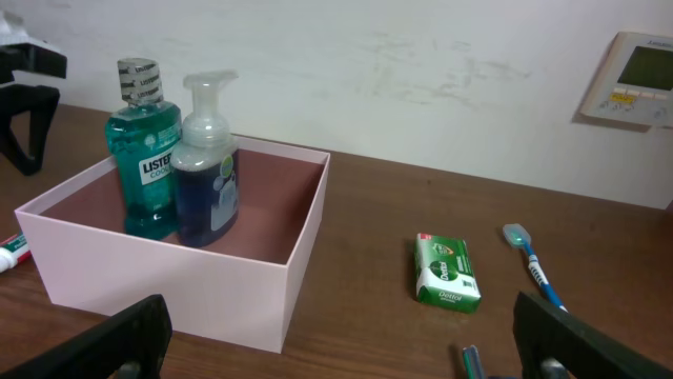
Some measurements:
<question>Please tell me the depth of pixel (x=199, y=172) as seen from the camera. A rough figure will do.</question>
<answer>31 cm</answer>
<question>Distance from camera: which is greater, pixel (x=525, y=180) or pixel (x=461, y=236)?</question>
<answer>Pixel (x=525, y=180)</answer>
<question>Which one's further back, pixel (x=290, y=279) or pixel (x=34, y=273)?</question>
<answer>Pixel (x=34, y=273)</answer>
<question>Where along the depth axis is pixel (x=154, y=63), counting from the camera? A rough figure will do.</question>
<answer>29 cm</answer>
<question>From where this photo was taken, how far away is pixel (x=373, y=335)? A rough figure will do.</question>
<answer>29 cm</answer>
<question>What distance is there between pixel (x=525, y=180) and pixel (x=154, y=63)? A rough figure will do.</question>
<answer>61 cm</answer>
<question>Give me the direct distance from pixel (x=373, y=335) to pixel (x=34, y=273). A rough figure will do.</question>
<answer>30 cm</answer>
